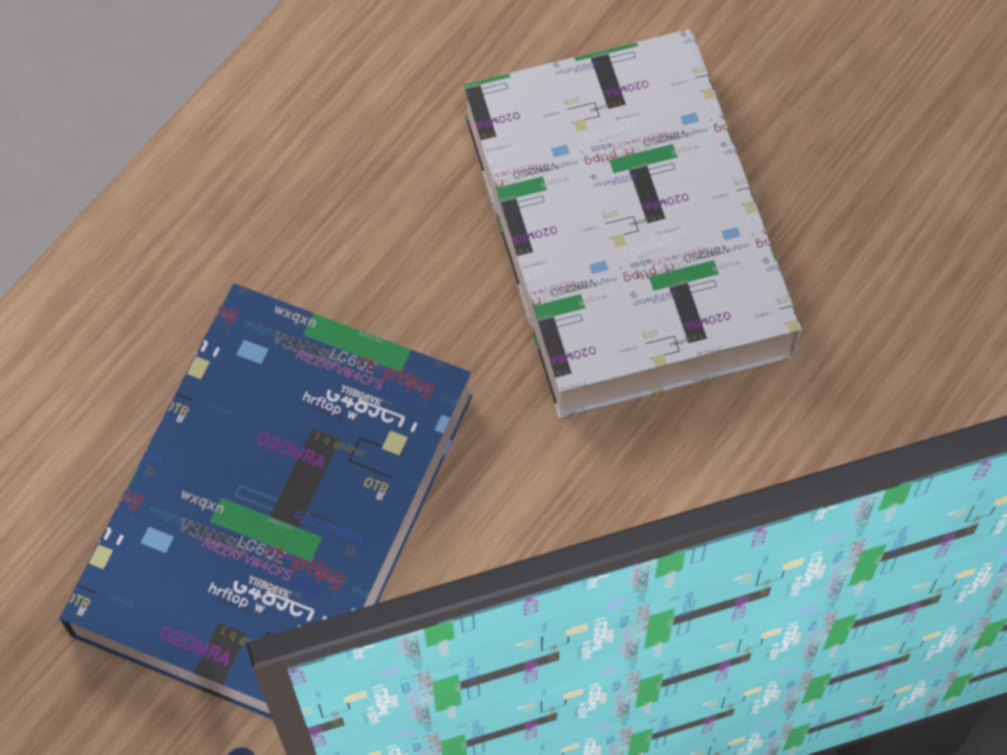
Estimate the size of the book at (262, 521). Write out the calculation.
Real size ≈ 19.9 cm
Endpoints: (182, 682), (358, 330)
Size in pixels = sqrt((358 - 182)^2 + (682 - 330)^2) = 394 px
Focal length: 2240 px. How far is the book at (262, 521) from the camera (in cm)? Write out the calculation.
Distance from the camera = focal length * real size / size in pixels = 2240 * 19.9 / 394 = 113.1 cm
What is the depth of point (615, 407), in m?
1.162
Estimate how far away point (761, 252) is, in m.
1.160
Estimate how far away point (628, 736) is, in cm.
80.9
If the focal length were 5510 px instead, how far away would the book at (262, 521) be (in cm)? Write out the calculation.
Distance from the camera = focal length * real size / size in pixels = 5510 * 19.9 / 394 = 278.3 cm
